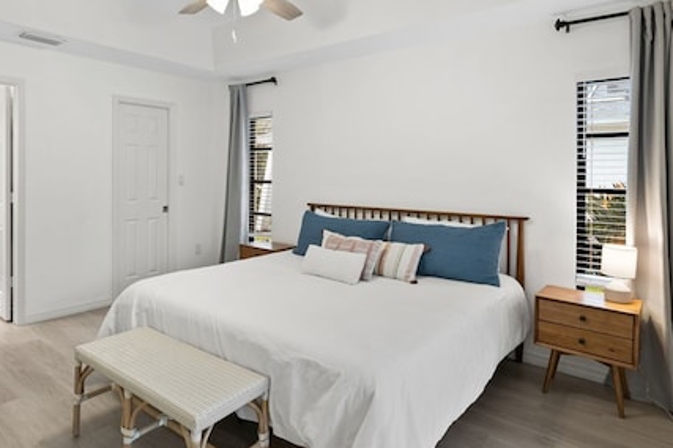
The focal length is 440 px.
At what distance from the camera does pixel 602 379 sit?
3236 mm

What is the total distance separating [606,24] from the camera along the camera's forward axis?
3.04 m

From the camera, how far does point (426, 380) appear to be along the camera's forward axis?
1.99 meters

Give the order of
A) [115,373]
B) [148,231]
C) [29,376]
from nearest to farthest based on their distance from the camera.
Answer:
[115,373], [29,376], [148,231]

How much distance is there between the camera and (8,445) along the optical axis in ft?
7.13

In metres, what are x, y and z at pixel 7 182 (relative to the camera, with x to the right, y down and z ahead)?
(-2.96, -0.38, 3.67)

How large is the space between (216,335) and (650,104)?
114 inches

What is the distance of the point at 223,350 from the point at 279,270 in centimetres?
117

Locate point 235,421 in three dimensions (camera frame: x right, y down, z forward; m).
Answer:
(-0.58, 1.10, 2.57)

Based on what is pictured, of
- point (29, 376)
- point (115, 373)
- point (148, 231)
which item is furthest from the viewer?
point (148, 231)

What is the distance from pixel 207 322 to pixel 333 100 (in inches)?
110

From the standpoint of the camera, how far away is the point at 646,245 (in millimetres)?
2924

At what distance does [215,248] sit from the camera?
17.9 ft

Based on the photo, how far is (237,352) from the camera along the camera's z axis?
2.17 metres

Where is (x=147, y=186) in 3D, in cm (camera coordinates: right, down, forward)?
(-209, -42, 464)

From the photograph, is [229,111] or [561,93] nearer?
[561,93]

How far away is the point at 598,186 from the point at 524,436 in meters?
1.72

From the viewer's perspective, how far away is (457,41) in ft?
11.9

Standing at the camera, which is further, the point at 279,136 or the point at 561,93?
the point at 279,136

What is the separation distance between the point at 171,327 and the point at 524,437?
1.98m

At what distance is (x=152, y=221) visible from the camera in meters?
4.75

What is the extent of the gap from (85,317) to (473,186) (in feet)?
12.0

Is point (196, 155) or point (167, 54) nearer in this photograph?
point (167, 54)
